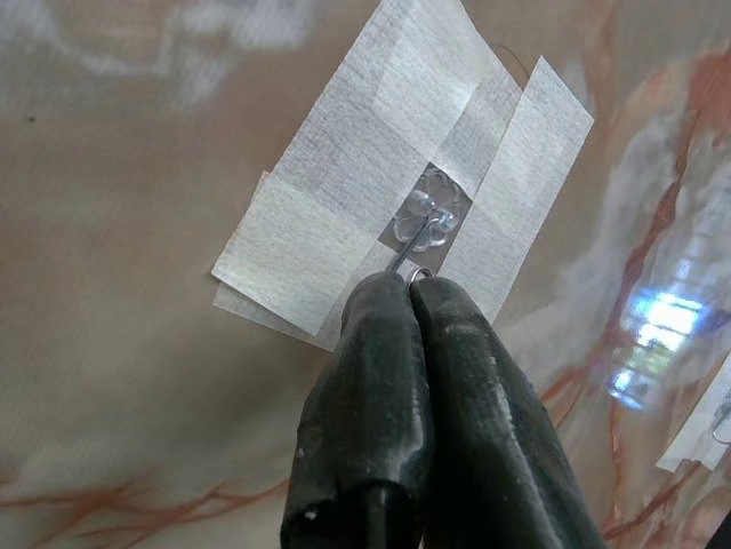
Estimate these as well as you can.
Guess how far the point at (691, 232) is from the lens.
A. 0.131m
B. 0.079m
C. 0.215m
C.

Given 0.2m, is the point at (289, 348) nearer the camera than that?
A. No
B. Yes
B.

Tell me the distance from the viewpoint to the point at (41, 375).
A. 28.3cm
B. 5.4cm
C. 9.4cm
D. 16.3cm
C.

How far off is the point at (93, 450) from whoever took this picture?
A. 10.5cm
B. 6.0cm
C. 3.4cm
A.

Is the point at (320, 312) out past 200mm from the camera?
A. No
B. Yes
A.

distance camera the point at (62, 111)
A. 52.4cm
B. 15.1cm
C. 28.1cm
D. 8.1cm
D.

